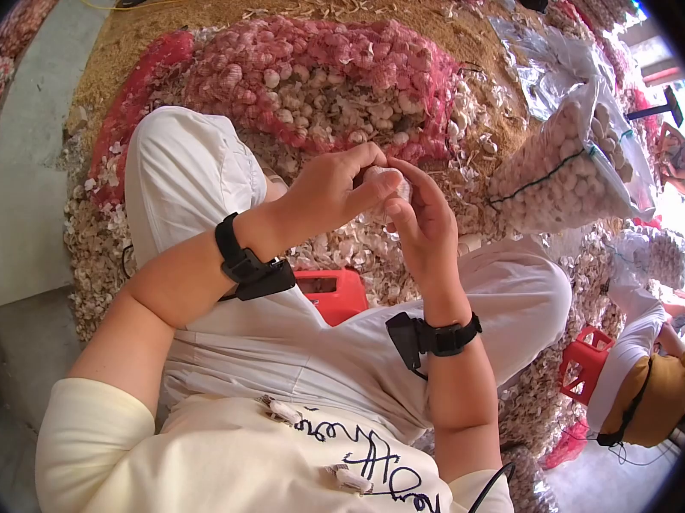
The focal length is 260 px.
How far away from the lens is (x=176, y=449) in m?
0.111

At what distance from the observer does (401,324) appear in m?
0.288

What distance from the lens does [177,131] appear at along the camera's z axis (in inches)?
10.61

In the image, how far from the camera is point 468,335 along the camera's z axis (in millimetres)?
260

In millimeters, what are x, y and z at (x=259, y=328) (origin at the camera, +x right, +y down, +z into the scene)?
(-107, 94, 325)

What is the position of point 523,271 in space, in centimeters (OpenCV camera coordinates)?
(28.1, 2.1, 33.6)

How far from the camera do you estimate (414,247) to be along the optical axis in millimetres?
245

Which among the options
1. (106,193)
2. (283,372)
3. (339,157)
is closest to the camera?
(339,157)

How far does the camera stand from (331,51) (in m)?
0.492

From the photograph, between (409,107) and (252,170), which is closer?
(252,170)

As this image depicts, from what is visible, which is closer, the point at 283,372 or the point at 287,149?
the point at 283,372

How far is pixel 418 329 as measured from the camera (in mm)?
286

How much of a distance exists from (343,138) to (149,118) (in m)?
0.479

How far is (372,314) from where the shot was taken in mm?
371

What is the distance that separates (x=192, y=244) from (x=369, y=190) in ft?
0.601

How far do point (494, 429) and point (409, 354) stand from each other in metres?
0.166

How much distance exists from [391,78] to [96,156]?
974mm

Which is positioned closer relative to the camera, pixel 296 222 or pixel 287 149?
pixel 296 222

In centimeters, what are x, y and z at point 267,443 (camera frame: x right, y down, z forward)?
(-5.1, 13.3, 14.7)

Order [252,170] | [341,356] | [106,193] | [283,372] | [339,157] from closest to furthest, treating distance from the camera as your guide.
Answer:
[339,157], [283,372], [341,356], [252,170], [106,193]

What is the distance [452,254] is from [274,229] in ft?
0.574

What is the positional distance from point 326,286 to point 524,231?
63.6 cm

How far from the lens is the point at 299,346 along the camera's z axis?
0.317 meters
